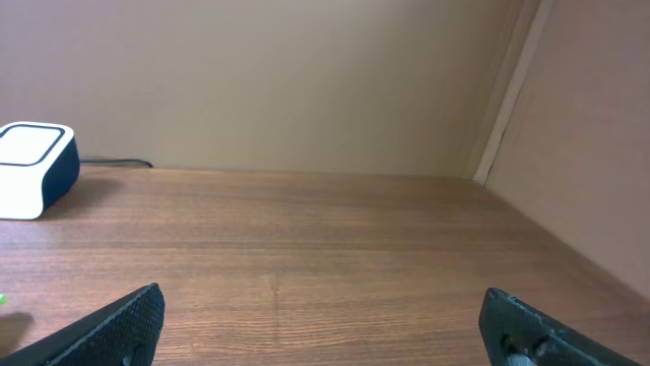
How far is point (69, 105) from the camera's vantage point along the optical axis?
514 mm

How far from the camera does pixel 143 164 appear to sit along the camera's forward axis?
0.576m

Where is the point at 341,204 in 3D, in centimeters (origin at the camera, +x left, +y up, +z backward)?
(-3.3, -3.8, -54.9)

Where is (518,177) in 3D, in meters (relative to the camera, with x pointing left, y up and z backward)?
(-0.392, 0.009, -0.654)

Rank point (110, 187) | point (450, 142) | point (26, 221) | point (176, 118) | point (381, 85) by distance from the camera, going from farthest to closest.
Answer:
point (450, 142) > point (381, 85) > point (176, 118) > point (110, 187) > point (26, 221)

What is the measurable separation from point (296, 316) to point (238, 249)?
0.405 feet

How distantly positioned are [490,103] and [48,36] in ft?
2.528

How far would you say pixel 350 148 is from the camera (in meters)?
0.654

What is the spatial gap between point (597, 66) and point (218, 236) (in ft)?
2.072

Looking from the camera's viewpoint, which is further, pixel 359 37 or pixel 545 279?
pixel 359 37

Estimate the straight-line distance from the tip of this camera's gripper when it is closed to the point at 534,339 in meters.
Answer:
0.052

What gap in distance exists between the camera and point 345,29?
55.3cm

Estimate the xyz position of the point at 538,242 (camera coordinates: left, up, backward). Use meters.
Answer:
(-0.351, -0.098, -0.530)

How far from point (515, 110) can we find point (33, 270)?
80.4cm

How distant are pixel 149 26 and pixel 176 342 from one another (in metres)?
0.446

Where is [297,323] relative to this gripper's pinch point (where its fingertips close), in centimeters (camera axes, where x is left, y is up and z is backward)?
(2.4, -10.2, -22.3)

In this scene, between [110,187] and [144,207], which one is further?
[110,187]

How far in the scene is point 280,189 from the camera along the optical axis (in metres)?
0.570

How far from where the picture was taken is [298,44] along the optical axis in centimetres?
54.7

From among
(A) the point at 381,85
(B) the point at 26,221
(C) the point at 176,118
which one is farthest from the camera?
(A) the point at 381,85

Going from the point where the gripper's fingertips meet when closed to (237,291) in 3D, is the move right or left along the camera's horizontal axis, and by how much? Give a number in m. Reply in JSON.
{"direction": "left", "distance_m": 0.089}

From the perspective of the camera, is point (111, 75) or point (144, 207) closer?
point (144, 207)

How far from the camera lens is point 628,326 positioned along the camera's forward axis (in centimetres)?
38.0

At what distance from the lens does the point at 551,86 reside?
1.941 ft

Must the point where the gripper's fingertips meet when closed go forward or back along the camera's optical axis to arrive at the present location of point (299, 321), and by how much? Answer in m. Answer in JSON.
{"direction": "forward", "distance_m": 0.226}

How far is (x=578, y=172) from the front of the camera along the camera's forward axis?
53.8 cm

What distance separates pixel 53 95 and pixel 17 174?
177 mm
